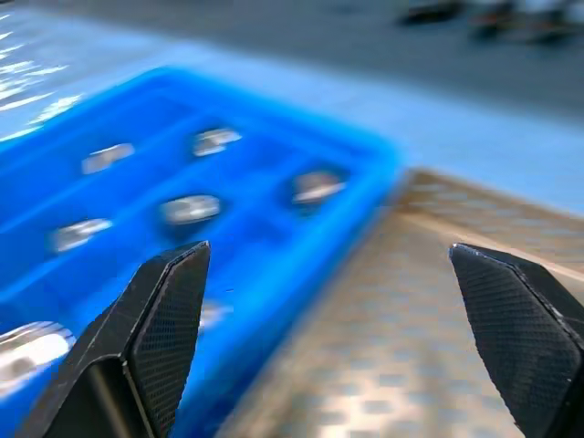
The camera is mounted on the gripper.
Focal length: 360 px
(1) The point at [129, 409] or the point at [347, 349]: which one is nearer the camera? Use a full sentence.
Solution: Depth-wise, of the point at [129, 409] and the point at [347, 349], the nearer is the point at [129, 409].
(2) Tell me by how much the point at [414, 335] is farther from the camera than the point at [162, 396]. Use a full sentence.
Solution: Behind the point at [162, 396], at a greater camera distance, sits the point at [414, 335], by 12.0 centimeters.
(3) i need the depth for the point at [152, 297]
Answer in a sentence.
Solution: The camera's distance to the point at [152, 297] comes out to 6.9 centimeters.
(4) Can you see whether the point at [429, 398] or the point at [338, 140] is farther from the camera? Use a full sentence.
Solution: Looking at the point at [429, 398] and the point at [338, 140], the one further back is the point at [338, 140].
